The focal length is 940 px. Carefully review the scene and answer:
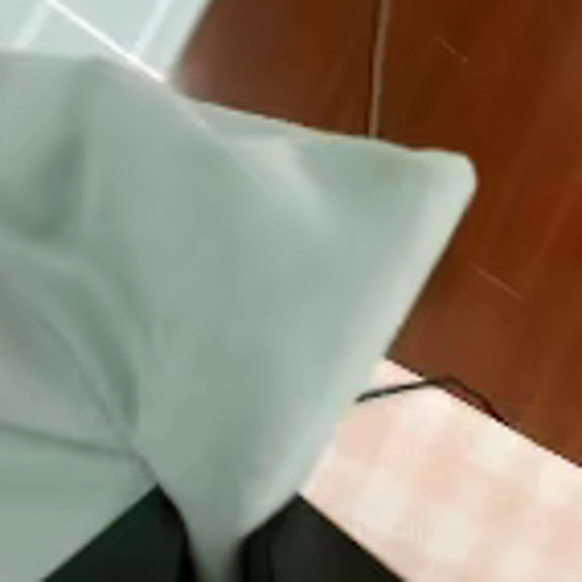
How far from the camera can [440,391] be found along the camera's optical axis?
24.98 inches

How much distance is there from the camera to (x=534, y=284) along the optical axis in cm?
146.2

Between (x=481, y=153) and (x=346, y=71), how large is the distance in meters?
0.248

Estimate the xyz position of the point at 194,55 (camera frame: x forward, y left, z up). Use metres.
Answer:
(1.160, 0.119, 0.291)

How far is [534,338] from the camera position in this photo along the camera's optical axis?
4.820 feet

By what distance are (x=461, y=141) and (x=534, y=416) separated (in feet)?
1.442

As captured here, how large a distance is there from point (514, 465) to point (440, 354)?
2.313ft

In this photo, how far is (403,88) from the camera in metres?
1.318

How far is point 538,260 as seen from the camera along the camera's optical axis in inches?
57.57

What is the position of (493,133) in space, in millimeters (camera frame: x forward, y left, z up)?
(1400, -293, 229)

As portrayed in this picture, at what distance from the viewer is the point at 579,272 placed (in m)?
1.508

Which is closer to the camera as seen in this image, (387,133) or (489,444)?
(489,444)

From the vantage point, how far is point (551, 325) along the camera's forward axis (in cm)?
148.5

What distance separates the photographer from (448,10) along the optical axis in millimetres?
1346

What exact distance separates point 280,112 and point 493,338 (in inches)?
18.82

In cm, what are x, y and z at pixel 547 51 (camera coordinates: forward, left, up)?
(143.8, -37.6, 35.4)

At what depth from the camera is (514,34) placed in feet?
4.612

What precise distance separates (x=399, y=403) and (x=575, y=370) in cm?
97.5

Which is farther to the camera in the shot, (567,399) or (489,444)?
(567,399)

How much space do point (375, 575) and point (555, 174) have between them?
1.397m

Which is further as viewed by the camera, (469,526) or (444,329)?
(444,329)
